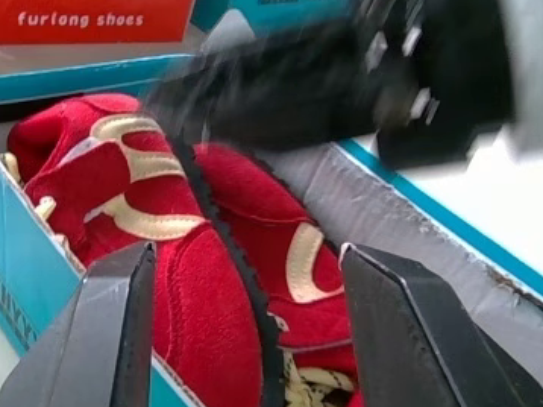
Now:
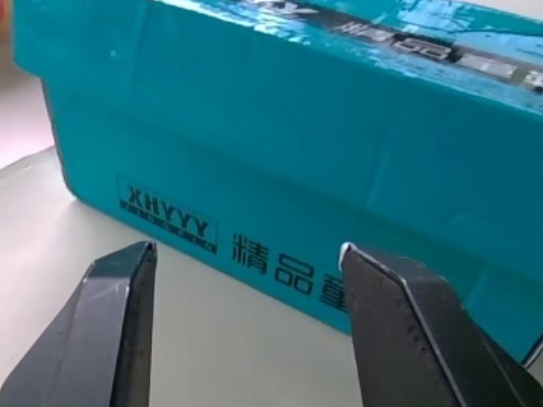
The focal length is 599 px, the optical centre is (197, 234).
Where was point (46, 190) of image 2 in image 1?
out of view
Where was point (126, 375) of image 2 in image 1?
on the gripper
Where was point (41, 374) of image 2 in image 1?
on the gripper
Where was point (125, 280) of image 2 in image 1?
on the gripper
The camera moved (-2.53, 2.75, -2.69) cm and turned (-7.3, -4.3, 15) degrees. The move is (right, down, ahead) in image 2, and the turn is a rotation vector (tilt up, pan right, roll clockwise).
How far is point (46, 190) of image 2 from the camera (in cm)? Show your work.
In image 1: out of view, so can't triangulate
Estimated depth ≈ 31.4 cm
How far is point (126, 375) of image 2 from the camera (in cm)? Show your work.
In image 1: it moves with the camera, so can't triangulate
Estimated depth ≈ 6.5 cm
